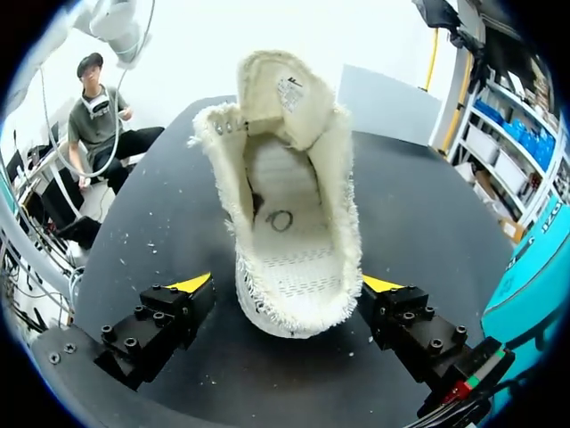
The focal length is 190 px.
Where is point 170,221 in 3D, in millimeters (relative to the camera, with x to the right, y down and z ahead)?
(-115, 9, 161)

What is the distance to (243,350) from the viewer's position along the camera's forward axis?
93 mm

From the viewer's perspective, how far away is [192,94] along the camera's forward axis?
3.695 ft

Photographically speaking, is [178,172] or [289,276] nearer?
[289,276]

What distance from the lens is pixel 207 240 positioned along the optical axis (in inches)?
5.91

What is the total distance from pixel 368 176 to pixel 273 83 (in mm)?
173

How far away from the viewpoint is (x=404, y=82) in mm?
264

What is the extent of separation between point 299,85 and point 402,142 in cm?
35.8

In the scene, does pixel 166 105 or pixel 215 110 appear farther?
pixel 166 105

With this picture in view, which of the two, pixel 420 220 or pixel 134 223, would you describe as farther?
pixel 420 220

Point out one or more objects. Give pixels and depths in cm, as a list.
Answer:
- small printed label [292,90]: 13.0 cm
- shoe [290,242]: 14.2 cm

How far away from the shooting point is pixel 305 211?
0.163 m

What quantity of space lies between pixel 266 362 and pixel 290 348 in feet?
0.060

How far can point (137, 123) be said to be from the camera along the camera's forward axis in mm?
1134

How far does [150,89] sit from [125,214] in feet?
5.152

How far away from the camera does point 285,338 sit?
3.98 inches

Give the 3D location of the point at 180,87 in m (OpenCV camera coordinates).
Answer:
(-0.828, -0.965, 1.056)

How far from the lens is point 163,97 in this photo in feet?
3.500
